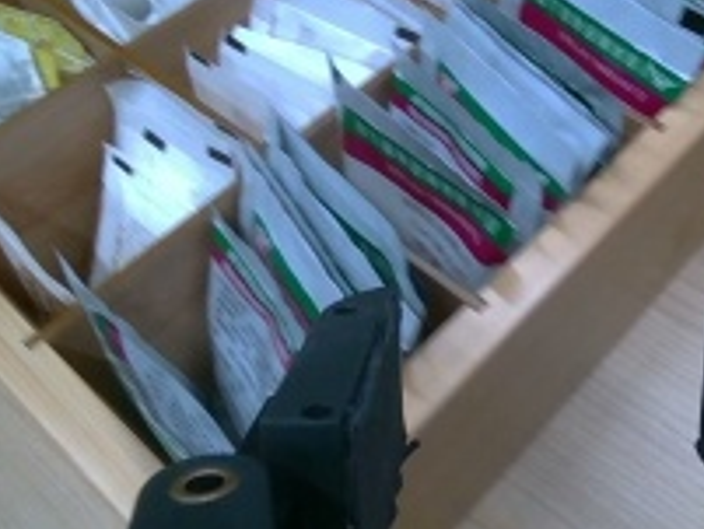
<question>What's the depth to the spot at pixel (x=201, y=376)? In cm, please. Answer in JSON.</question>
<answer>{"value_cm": 22.3}</answer>
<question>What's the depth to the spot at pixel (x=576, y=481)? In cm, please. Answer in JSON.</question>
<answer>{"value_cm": 21.1}</answer>
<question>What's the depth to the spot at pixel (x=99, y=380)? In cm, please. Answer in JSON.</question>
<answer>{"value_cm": 18.7}</answer>
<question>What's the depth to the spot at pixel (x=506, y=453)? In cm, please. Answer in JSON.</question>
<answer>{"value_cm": 20.9}</answer>
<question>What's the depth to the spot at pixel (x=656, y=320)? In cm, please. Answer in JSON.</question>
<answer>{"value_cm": 23.6}</answer>
